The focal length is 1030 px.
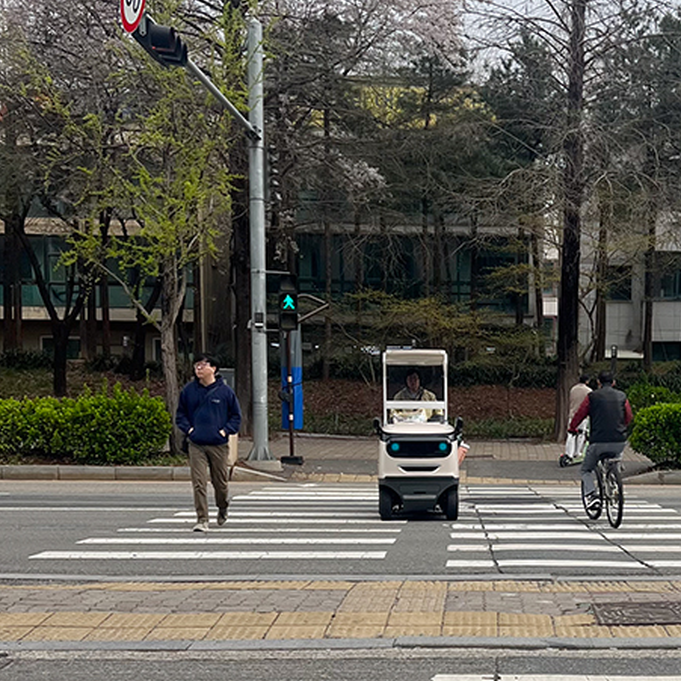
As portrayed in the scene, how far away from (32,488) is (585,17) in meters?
15.2

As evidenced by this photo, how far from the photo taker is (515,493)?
17.2 m

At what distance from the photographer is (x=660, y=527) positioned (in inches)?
483

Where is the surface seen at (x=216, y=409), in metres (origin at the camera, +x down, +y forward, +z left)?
(0.74, 11.24, 1.33)

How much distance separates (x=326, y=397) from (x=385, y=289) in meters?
4.72

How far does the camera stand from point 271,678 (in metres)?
5.81

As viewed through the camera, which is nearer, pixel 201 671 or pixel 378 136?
pixel 201 671

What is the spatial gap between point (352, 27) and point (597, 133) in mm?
6133

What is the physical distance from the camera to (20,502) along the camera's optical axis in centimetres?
1509

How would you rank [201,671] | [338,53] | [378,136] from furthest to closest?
[378,136] → [338,53] → [201,671]

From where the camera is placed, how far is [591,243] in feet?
83.7

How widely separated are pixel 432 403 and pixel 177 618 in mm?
7120

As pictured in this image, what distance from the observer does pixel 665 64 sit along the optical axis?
913 inches

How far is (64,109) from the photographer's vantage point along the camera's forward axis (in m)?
19.0

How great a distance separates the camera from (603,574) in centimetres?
905

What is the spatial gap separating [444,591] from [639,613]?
4.94 feet

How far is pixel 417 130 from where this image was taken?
3037cm

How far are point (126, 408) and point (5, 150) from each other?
13821 millimetres

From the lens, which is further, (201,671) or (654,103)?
(654,103)

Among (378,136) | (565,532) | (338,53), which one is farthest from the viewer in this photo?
(378,136)

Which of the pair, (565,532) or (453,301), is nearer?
(565,532)

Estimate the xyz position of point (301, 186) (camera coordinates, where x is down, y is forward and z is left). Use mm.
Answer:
(-4186, 28009, 1065)

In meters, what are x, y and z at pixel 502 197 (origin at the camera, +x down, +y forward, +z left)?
(-3.42, 24.43, -3.86)
